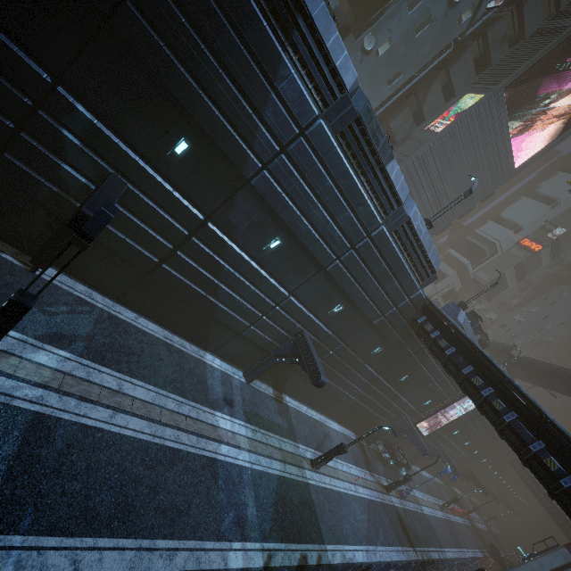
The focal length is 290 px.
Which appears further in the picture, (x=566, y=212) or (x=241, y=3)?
(x=566, y=212)

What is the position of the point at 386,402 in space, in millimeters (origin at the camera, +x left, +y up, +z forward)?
(-9045, -10479, 25500)

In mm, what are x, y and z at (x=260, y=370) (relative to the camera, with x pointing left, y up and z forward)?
(1520, -5279, 17688)

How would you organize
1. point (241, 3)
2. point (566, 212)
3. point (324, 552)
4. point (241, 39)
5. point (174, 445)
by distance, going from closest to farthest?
1. point (241, 3)
2. point (241, 39)
3. point (174, 445)
4. point (324, 552)
5. point (566, 212)

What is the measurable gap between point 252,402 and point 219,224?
10764 mm

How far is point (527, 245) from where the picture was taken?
4500 cm

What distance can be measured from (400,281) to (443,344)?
14.7 feet

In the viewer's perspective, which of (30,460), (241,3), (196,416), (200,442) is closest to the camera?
(30,460)

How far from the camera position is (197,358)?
15.6 meters

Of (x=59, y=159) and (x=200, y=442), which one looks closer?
(x=59, y=159)

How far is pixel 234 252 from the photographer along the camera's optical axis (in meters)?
13.1

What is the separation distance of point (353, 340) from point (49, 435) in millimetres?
16037

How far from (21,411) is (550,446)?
62.7 feet

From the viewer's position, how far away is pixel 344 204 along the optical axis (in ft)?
42.9

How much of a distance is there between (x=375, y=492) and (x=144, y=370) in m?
21.7

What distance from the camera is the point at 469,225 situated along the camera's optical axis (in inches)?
1970

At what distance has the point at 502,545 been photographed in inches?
2109

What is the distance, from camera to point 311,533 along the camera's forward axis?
46.3 ft

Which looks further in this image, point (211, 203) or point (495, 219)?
point (495, 219)

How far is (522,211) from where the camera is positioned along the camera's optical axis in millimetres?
45688

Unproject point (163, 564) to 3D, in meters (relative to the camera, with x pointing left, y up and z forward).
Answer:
(3.55, -8.13, 8.32)

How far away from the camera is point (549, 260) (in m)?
47.0

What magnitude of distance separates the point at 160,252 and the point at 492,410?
17.5 m
